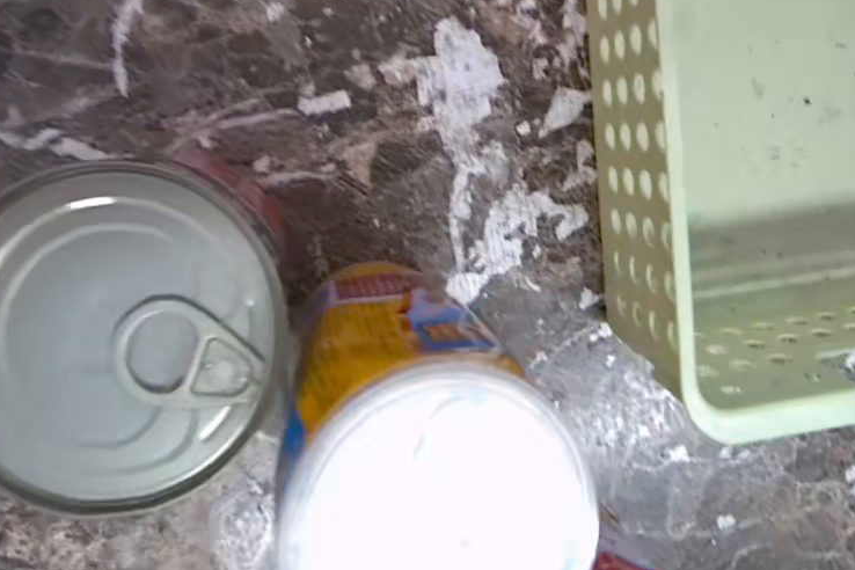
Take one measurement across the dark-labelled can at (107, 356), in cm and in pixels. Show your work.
True size: about 7.3 cm
Endpoints: (94, 163), (119, 511)
Size in the image = sqrt((119 - 94)^2 + (511 - 163)^2) = 349 px
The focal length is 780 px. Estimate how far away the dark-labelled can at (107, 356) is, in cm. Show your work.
Distance from the camera = focal length * true size / size in the image = 780 * 7.3 / 349 = 16.3 cm
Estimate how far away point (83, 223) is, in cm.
17.0
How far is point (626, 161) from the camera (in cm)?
27.1
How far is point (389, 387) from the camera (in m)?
0.156
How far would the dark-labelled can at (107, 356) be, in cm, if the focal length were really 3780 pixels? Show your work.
Distance from the camera = focal length * true size / size in the image = 3780 * 7.3 / 349 = 79.1 cm
